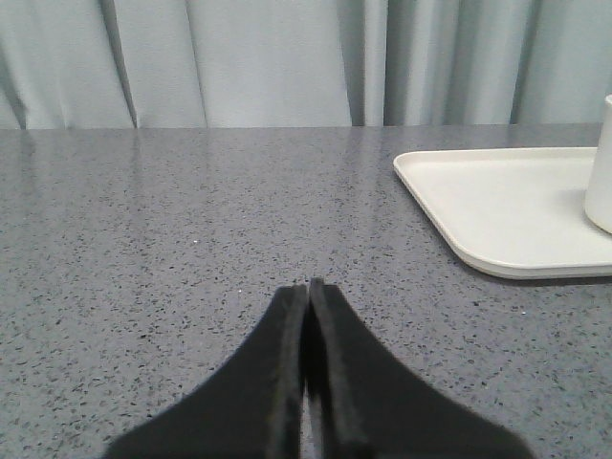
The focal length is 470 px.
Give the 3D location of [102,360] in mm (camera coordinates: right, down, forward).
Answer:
(-94, 70, 217)

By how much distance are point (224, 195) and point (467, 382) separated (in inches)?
9.95

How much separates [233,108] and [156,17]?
5.25 inches

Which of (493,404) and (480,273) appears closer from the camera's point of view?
(493,404)

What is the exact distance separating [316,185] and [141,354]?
0.770ft

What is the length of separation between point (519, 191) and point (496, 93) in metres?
0.26

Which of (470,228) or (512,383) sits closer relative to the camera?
(512,383)

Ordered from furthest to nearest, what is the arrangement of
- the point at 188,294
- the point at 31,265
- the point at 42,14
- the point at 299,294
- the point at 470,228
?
1. the point at 42,14
2. the point at 470,228
3. the point at 31,265
4. the point at 188,294
5. the point at 299,294

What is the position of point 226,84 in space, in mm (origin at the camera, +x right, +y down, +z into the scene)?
(-100, -153, 584)

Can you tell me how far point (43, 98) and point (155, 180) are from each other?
26.0 cm

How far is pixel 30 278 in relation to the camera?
0.28 meters

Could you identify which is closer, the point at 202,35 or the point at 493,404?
the point at 493,404

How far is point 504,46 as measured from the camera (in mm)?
587

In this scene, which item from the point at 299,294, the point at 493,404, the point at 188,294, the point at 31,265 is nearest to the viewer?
the point at 299,294

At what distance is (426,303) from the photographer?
257 mm

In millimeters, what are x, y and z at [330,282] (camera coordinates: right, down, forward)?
(14, 44, 275)

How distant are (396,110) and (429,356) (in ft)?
1.53

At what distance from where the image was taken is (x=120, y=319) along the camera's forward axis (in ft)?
0.80

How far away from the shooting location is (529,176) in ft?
1.43

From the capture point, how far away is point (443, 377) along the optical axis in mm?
208

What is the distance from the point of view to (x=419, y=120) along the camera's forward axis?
0.63m

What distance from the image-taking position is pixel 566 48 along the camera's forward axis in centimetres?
60.6

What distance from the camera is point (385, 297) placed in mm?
262
